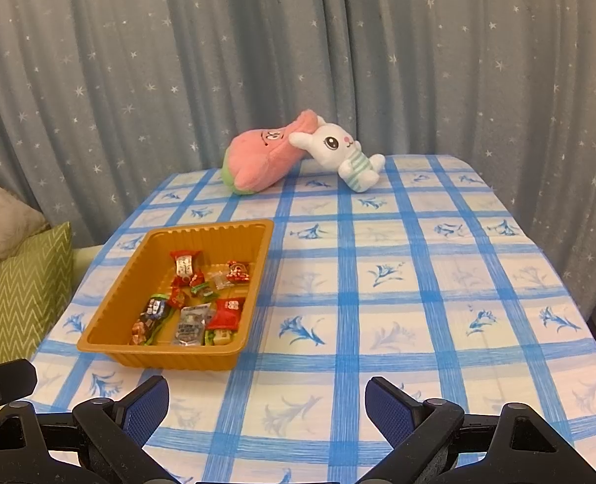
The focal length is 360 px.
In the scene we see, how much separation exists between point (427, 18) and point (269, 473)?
1019mm

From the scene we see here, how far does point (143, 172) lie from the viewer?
1076 mm

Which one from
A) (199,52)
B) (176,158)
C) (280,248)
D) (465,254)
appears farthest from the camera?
(176,158)

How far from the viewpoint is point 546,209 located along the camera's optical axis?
3.537 feet

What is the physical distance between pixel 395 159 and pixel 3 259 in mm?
1227

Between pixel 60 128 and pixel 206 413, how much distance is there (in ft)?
3.642

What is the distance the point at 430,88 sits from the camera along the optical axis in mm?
901

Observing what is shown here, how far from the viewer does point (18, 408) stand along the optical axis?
0.066 metres

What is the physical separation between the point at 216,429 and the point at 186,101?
864 millimetres

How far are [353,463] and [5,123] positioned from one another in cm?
138.7

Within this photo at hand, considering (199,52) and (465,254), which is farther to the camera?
(199,52)

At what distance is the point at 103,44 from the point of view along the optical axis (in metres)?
0.841

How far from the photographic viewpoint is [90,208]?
1.206 meters

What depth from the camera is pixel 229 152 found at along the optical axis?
0.786 m

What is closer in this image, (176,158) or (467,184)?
(467,184)

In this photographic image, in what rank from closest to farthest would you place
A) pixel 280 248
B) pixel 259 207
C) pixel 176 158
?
1. pixel 280 248
2. pixel 259 207
3. pixel 176 158

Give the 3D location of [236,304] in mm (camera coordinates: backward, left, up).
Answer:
(-473, 80, -81)

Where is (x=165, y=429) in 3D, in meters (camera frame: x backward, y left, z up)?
(-0.342, 0.142, -0.200)

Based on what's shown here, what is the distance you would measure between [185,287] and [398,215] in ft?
1.301

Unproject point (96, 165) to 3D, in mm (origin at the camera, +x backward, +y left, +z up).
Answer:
(-1031, 626, 262)

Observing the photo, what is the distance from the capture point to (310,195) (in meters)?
0.776

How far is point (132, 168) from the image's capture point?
1069mm

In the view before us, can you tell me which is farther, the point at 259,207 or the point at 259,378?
the point at 259,207
